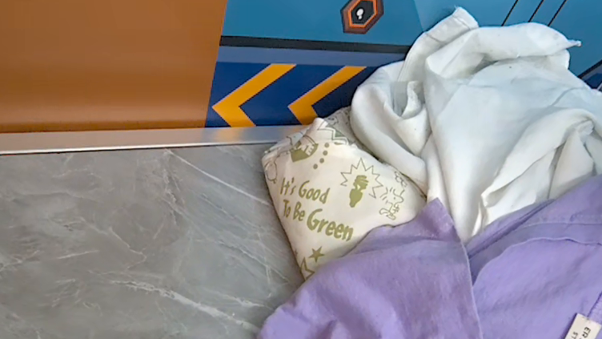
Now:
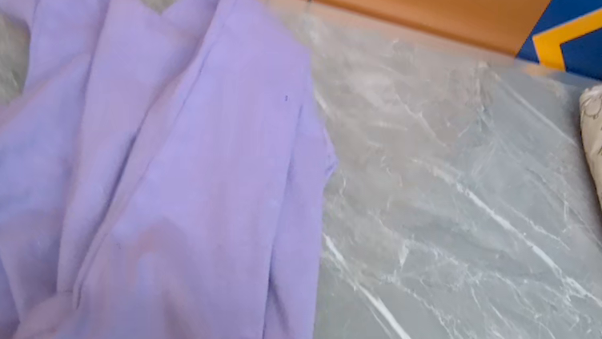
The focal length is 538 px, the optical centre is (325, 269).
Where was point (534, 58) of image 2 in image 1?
[222, 123]
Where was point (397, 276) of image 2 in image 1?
out of view
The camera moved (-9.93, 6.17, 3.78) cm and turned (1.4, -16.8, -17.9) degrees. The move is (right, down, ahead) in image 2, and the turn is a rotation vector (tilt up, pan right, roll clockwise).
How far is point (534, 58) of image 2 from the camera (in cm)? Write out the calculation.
Same point in image 1: (222, 123)
Lens distortion: small, but non-square pixels can throw off triangulation
Depth by eye ≈ 51.5 cm
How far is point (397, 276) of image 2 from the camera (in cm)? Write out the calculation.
Same point in image 1: out of view, so can't triangulate
Depth by eye ≈ 33.7 cm
